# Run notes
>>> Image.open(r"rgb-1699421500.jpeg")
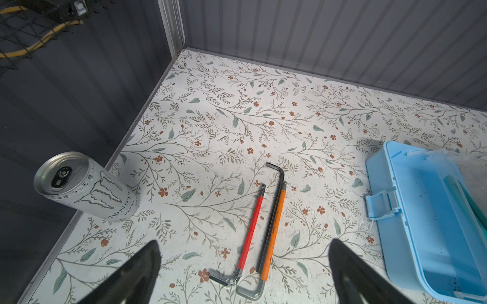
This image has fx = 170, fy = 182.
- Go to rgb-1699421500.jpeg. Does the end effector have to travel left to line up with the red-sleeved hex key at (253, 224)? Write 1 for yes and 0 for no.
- 0
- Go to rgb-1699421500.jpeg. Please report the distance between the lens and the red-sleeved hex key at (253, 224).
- The z-distance from the camera to the red-sleeved hex key at (253, 224) is 326 mm.
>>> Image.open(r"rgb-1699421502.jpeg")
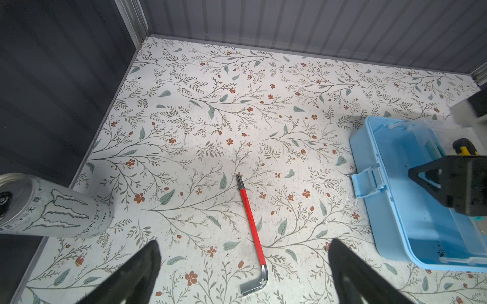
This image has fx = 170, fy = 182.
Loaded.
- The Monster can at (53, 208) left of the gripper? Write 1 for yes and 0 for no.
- 1
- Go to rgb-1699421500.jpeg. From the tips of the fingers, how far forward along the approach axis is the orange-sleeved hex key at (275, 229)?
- Projected onto the approach axis, the distance from the fingertips to the orange-sleeved hex key at (275, 229) comes to 167 mm.
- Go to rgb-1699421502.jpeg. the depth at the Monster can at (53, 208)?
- From where the picture was taken, the Monster can at (53, 208) is about 197 mm away.
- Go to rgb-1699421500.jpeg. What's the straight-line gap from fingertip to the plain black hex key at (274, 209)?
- The straight-line distance between the gripper tips and the plain black hex key at (274, 209) is 264 mm.
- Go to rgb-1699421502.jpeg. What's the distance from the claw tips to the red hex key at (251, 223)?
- Measured at the fingertips, my distance to the red hex key at (251, 223) is 232 mm.
